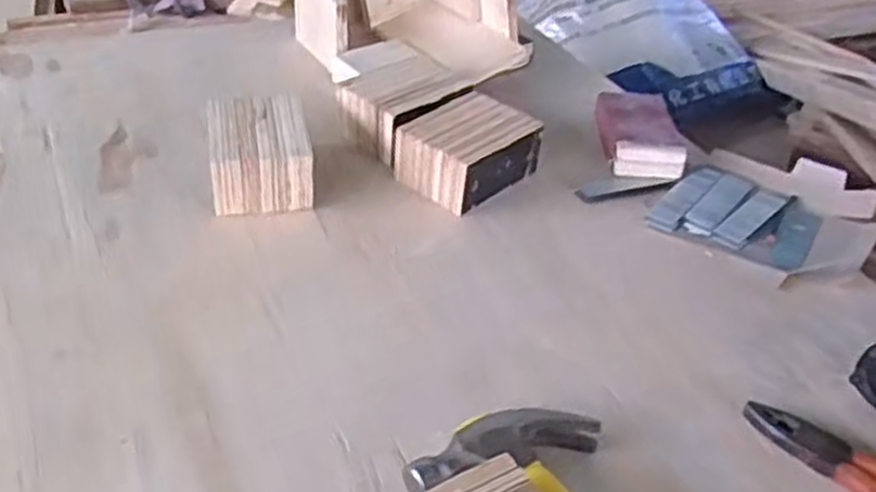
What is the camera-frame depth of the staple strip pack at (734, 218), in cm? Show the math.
Edges: (660, 197), (812, 246)
Physical span across the view ≈ 15.7 cm
Span in pixels = √((812 − 660)² + (246 − 197)²) = 160 px
Focal length ≈ 870 px
Distance = focal length × physical span / span in pixels = 870 × 15.7 / 160 = 85.4 cm
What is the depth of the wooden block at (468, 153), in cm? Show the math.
Edges: (406, 185), (527, 114)
Physical span across the view ≈ 14.0 cm
Span in pixels = √((527 − 406)² + (185 − 114)²) = 140 px
Distance = focal length × physical span / span in pixels = 870 × 14.0 / 140 = 87.0 cm
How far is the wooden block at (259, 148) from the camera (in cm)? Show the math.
Edges: (259, 96), (259, 214)
Physical span across the view ≈ 11.4 cm
Span in pixels = 214 − 96 = 118 px
Distance = focal length × physical span / span in pixels = 870 × 11.4 / 118 = 84.1 cm
